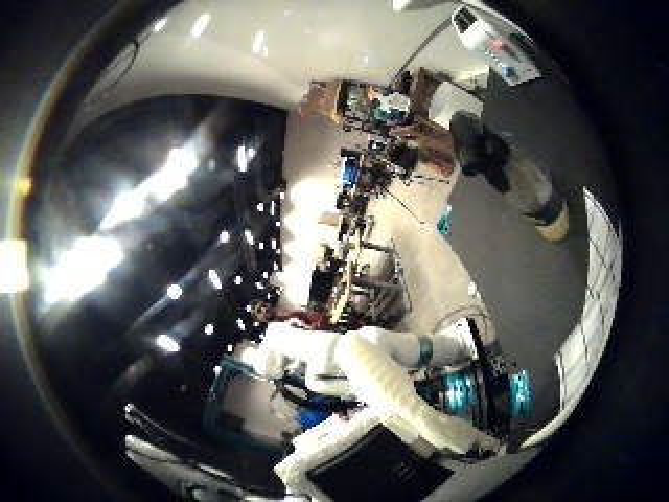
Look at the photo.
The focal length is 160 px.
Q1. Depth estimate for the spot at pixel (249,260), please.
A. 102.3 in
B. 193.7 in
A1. B.

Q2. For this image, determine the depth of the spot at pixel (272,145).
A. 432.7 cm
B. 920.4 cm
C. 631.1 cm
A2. A.

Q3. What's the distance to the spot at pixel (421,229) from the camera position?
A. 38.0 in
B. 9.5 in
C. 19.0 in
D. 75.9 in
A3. D.

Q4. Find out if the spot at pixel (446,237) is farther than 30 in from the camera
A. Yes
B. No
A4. B.

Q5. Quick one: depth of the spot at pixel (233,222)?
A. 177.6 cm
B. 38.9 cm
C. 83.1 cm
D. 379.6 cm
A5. D.

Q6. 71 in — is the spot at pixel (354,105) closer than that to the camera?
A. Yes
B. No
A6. A.

